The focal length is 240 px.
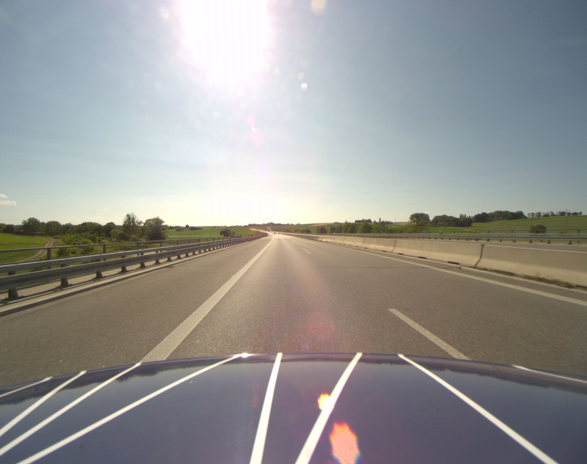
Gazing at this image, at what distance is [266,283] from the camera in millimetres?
7685

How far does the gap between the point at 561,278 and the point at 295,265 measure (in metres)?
8.50

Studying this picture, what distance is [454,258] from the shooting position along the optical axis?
9627mm

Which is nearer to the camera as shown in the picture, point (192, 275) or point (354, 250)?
point (192, 275)

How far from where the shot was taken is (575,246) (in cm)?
1791

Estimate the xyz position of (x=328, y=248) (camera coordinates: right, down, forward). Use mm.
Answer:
(3148, 1549, 21933)

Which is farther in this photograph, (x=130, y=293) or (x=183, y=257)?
(x=183, y=257)

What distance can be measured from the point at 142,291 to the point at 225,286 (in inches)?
98.1

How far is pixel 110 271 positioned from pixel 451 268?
1269 cm

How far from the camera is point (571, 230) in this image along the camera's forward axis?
19.2 metres

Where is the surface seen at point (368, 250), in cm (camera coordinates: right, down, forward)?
(556, 143, 1795)

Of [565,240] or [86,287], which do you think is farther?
[565,240]

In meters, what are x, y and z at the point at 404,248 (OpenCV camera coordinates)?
(6.10, 0.92, 13.49)

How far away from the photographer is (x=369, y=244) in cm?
1861

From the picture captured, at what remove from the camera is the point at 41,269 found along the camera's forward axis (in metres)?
5.95

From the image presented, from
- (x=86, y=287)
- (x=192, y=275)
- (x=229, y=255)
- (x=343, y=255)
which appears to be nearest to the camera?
(x=86, y=287)

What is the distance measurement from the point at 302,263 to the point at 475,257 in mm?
7170

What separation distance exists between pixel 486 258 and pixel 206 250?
18.3 meters

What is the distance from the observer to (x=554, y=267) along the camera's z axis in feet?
20.6

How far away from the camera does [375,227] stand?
6528 centimetres

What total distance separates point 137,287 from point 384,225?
195 feet

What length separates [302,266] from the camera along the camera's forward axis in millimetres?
11277

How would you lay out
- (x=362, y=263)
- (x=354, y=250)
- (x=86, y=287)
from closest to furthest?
(x=86, y=287) < (x=362, y=263) < (x=354, y=250)
